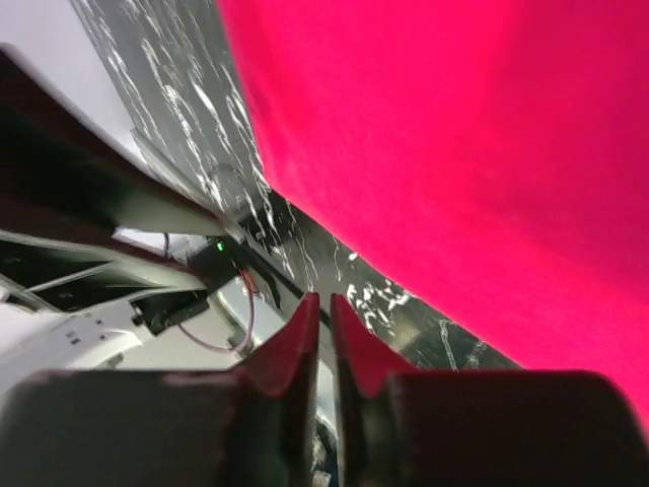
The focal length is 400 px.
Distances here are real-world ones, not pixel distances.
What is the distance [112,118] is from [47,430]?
717 millimetres

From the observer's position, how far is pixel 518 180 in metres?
0.127

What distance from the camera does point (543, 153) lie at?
11.5 cm

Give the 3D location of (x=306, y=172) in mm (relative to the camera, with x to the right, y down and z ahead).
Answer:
(-13, -44, 235)

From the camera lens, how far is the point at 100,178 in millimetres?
179

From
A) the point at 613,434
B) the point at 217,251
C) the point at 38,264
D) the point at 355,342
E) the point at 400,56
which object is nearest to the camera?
the point at 613,434

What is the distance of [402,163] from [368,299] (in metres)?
0.153

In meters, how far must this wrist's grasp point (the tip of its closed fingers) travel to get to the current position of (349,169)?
0.078

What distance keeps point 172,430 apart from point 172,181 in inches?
25.19

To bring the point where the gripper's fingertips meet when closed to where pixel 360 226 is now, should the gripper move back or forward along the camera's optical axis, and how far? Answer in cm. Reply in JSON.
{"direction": "forward", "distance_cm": 7.5}

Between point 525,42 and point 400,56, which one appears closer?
point 525,42

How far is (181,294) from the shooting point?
0.489 metres

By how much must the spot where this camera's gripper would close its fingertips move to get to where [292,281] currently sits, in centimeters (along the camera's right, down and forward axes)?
(-3.8, 1.7, 28.7)

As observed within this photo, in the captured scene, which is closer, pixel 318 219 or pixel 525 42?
pixel 525 42

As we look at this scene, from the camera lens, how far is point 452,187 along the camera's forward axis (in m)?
0.152

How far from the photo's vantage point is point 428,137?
0.480ft

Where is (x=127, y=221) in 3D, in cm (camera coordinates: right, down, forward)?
(-10.1, -1.3, 19.8)

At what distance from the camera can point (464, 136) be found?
5.25 inches

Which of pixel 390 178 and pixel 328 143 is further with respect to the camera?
pixel 328 143

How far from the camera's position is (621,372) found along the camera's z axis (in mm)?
139

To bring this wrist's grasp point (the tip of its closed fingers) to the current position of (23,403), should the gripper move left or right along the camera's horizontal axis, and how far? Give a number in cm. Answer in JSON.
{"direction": "left", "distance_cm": 2.4}

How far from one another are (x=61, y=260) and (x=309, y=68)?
13.8 centimetres

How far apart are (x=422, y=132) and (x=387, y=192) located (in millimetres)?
42

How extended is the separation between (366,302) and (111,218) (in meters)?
0.186

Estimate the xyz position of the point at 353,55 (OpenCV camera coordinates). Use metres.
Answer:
(0.010, -0.074, 0.152)

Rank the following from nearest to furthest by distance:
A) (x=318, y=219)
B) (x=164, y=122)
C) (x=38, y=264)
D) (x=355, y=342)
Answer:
1. (x=355, y=342)
2. (x=38, y=264)
3. (x=318, y=219)
4. (x=164, y=122)

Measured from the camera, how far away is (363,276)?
0.284 metres
